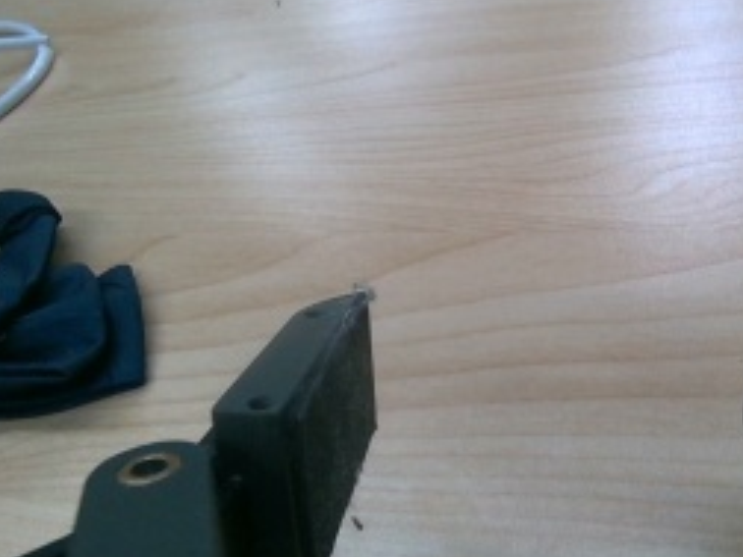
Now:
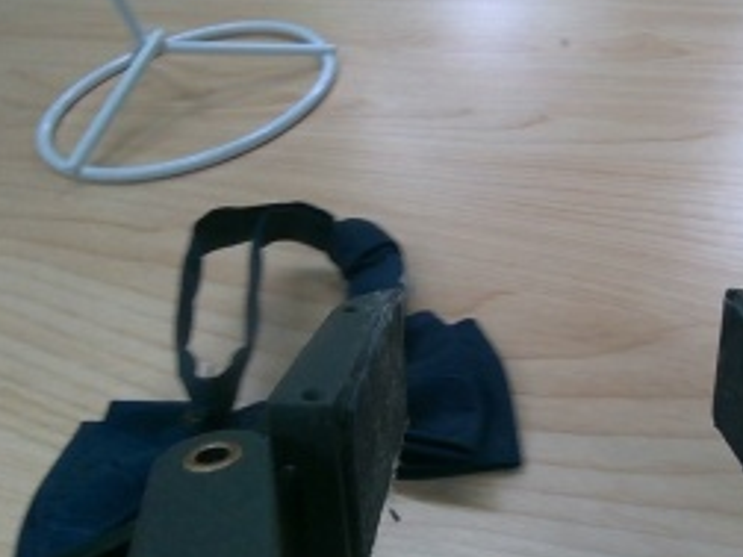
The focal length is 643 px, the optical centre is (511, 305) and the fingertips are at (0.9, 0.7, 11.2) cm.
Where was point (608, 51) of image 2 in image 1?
[319, 4]
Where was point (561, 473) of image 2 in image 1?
[182, 383]
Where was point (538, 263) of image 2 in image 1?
[204, 206]
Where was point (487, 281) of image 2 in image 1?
[155, 230]
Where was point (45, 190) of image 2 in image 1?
out of view
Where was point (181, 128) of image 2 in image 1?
out of view
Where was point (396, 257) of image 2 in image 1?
[51, 221]
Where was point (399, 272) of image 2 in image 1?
[57, 235]
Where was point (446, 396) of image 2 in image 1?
[69, 333]
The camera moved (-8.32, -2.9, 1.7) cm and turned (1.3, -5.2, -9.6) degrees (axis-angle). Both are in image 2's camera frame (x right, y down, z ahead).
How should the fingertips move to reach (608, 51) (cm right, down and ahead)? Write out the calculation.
Match in image 1: (319, 4)
Lens distortion: small
With the camera's turn undone = (319, 4) rotated by (-1.3, 5.2, 9.6) degrees = (432, 5)
Shift in x = 432 - 608 = -176 px
Pixels from centre = 432 - 511 = -79 px
Depth = (focal length * move right - pixels from centre * move ahead) / shift = (643 * (-8.32) - (-79) * 1.7) / (-176) = (-5349.76 - (-134.3)) / (-176) = -5215.46 / (-176) = 29.6 cm
Right of the camera = (x - centre x) * depth / focal length = (608 - 511) * 29.6 / 643 = 4.5 cm
Down from the camera = (y - centre y) * depth / focal length = (51 - 305) * 29.6 / 643 = -11.7 cm
From the fingertips = (right, down, depth) - fingertips = (4.5, -11.7, 29.6) - (0.9, 0.7, 11.2) = (3.6, -12.4, 18.4) cm
Between the fingers? no
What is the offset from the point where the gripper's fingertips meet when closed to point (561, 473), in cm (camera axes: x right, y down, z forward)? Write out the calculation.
Match in image 1: (182, 383)
Lens distortion: small
With the camera's turn undone = (182, 383) rotated by (-1.3, 5.2, 9.6) degrees = (243, 345)
Shift in x = 243 - 561 = -318 px
Pixels from centre = 243 - 511 = -268 px
Depth = (focal length * move right - pixels from centre * move ahead) / shift = (643 * (-8.32) - (-268) * 1.7) / (-318) = (-5349.76 - (-455.6)) / (-318) = -4894.16 / (-318) = 15.4 cm
Right of the camera = (x - centre x) * depth / focal length = (561 - 511) * 15.4 / 643 = 1.2 cm
Down from the camera = (y - centre y) * depth / focal length = (473 - 305) * 15.4 / 643 = 4.0 cm
From the fingertips = (right, down, depth) - fingertips = (1.2, 4.0, 15.4) - (0.9, 0.7, 11.2) = (0.3, 3.3, 4.2) cm
Between the fingers? no
